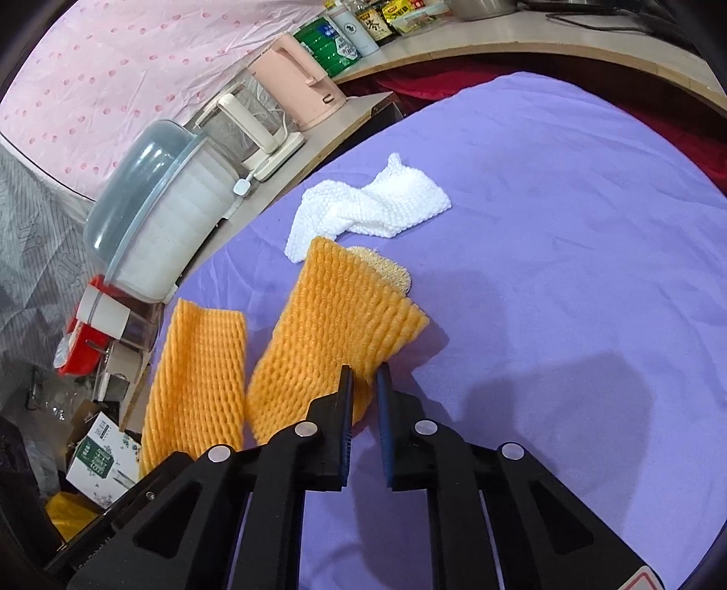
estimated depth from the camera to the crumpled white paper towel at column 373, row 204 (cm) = 18.7
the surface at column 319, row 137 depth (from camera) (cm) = 49.9
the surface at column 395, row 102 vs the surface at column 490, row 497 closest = surface at column 490, row 497
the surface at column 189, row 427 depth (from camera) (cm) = 13.7
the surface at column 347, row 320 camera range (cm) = 13.4
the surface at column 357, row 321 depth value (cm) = 12.9
